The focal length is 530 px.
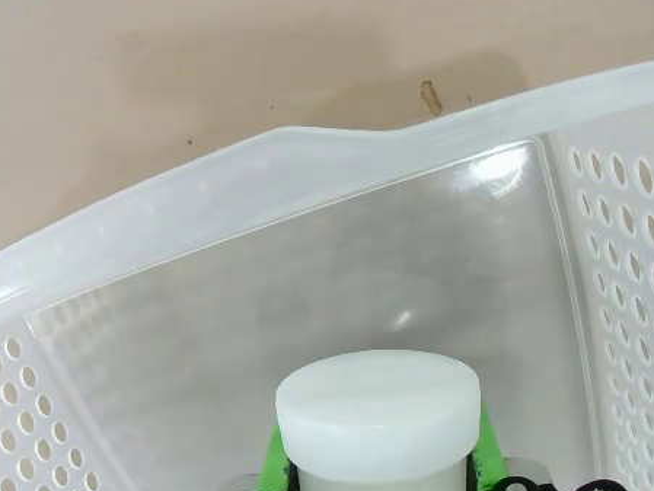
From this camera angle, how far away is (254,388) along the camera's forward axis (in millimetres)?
172

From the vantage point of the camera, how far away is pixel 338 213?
155mm

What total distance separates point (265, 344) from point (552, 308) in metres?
0.093

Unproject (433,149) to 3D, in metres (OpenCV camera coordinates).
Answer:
(0.015, -0.014, 0.075)

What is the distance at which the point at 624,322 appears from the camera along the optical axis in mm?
129

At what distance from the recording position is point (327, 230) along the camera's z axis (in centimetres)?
15.7

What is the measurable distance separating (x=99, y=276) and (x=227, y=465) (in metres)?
0.122

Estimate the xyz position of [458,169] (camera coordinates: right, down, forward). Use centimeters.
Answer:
(3.8, -2.2, 14.9)

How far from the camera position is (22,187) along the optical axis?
0.531 feet

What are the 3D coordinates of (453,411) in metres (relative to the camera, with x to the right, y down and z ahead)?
(0.029, 0.038, 0.115)

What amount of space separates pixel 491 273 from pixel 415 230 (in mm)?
27

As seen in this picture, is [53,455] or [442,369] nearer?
[442,369]

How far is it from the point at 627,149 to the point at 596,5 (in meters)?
0.064

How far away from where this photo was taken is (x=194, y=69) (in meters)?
0.149

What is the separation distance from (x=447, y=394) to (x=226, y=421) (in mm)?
90

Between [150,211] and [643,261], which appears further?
[643,261]

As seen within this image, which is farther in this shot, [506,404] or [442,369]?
[506,404]

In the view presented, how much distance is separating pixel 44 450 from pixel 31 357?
3.4 centimetres

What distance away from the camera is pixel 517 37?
0.139m

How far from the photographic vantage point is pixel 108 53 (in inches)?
5.88

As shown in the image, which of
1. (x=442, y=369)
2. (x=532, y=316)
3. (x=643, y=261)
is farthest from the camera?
(x=532, y=316)

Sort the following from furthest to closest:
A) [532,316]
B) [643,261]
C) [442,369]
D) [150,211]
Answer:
[532,316] → [442,369] → [643,261] → [150,211]

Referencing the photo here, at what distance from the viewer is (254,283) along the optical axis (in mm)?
163
